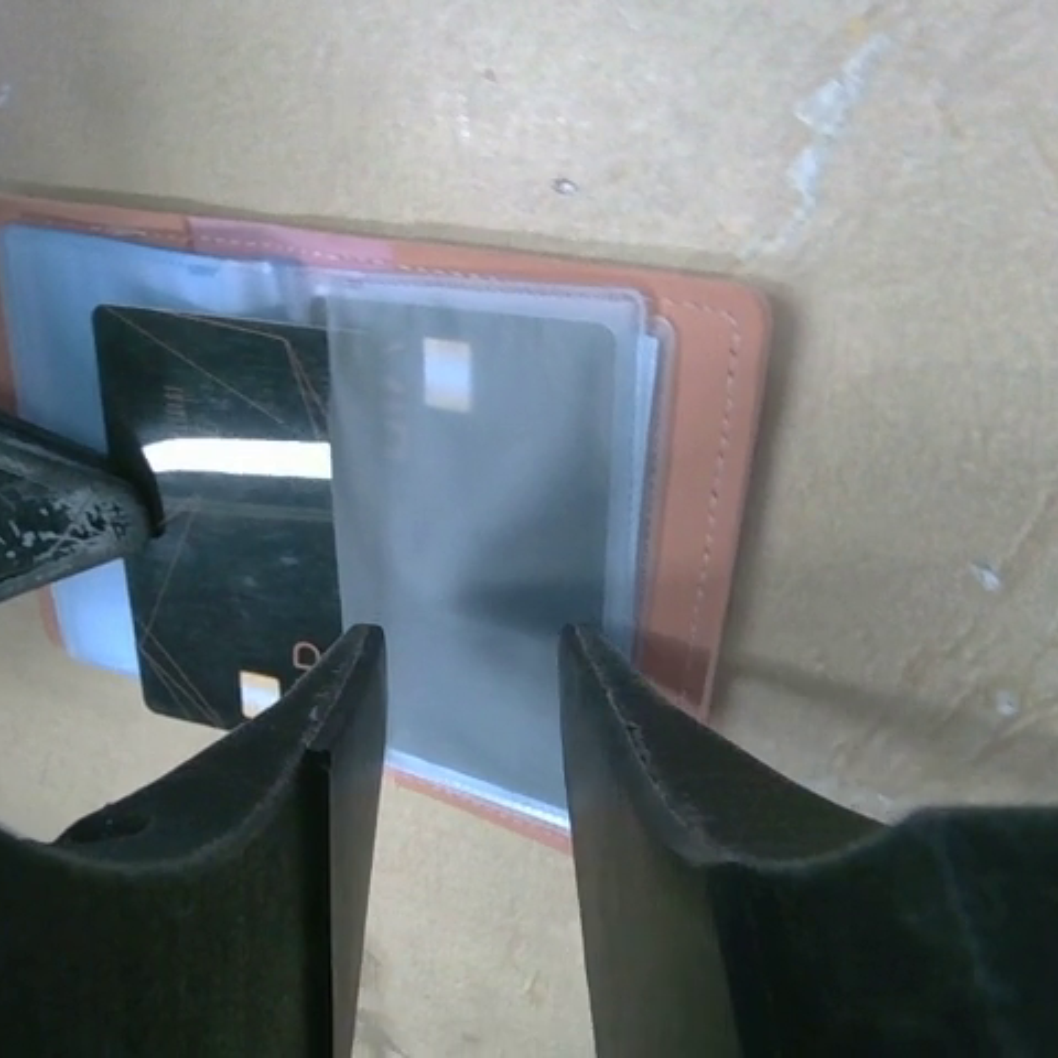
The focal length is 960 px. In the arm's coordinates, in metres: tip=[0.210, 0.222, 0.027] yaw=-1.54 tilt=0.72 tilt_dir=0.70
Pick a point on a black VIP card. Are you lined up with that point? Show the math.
Black VIP card: pixel (212, 384)
Where the gripper would land, going straight down: (515, 607)
Offset right in the picture ≈ -0.058 m
Offset up in the picture ≈ 0.034 m
Picture right, in the arm's axes = (cos(yaw), sin(yaw)) = (cos(-1.54), sin(-1.54)) = (0.031, -1.000)
Picture up, in the arm's axes = (-sin(yaw), cos(yaw)) = (1.000, 0.031)
Move = offset right * picture right + offset up * picture up = -0.058 * (0.031, -1.000) + 0.034 * (1.000, 0.031) = (0.032, 0.059) m
Target = tip + move = (0.210, 0.222) + (0.032, 0.059) = (0.242, 0.281) m
Distance to move = sqrt(0.032^2 + 0.059^2) = 0.067 m
Lined up (within 0.02 m)? 0.067 >= 0.02, so no
